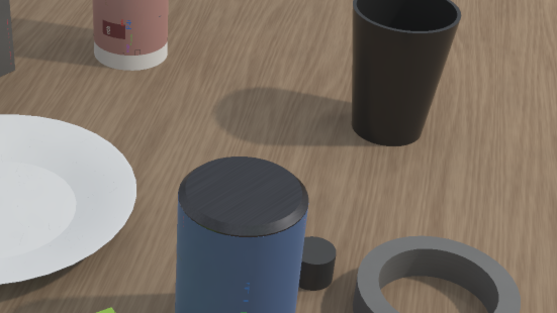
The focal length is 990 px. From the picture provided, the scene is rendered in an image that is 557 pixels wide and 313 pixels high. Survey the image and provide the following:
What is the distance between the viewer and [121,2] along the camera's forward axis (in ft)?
2.759

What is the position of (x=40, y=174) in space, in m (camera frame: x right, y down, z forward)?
(-0.177, 0.013, 0.731)

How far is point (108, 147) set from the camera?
2.431ft

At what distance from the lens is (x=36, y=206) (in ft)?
2.291

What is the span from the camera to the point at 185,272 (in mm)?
562

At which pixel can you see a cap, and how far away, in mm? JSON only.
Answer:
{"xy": [316, 264], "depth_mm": 641}

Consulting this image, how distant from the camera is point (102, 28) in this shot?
2.832ft

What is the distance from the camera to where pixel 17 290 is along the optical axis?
0.631 metres

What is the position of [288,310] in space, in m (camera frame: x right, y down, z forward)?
(0.006, 0.091, 0.580)

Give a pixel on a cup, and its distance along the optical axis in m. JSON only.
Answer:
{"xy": [397, 60], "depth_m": 0.753}

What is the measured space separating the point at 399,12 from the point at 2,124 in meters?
0.330

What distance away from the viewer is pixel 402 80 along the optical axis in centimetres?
76.4

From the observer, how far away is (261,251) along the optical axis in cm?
53.5
